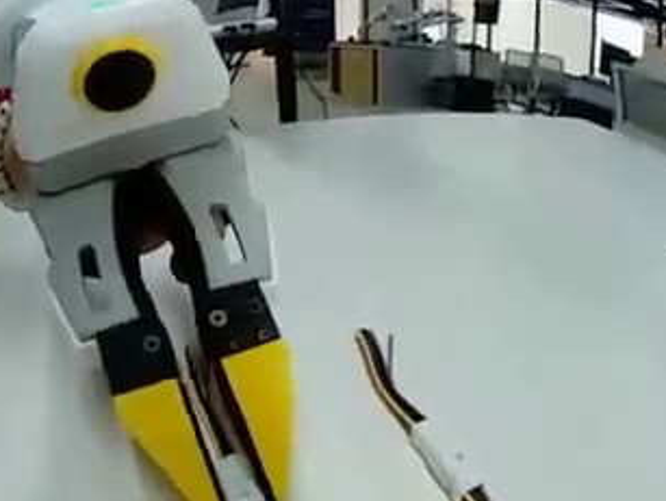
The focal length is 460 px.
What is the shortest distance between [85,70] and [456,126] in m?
0.652

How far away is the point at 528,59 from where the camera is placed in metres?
4.763

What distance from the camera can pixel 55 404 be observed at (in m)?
0.167

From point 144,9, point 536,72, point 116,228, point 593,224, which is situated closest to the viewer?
point 144,9

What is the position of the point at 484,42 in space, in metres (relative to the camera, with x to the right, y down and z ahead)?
(1.906, -2.535, 4.966)

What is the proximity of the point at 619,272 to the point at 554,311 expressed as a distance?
10.2cm

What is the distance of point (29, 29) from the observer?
0.116 m

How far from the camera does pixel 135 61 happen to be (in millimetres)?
122

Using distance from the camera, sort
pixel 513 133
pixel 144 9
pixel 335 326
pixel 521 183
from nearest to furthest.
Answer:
pixel 144 9 < pixel 335 326 < pixel 521 183 < pixel 513 133

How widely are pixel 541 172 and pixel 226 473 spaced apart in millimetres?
502

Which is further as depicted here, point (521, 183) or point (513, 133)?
point (513, 133)

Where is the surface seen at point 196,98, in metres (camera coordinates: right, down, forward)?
(-0.044, -0.053, 0.146)

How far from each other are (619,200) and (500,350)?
1.168 feet

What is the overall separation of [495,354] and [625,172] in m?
0.544

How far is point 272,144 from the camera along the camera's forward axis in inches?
22.06

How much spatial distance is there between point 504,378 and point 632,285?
0.551ft

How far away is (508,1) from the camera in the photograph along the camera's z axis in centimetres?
511.0

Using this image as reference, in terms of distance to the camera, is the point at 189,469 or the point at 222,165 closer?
the point at 189,469

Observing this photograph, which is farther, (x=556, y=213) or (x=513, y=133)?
(x=513, y=133)

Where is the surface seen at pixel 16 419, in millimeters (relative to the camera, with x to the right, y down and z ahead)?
(-137, 71, 156)

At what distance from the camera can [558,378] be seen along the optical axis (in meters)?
0.198

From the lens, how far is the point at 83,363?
194 millimetres

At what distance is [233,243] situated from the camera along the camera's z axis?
0.157 meters
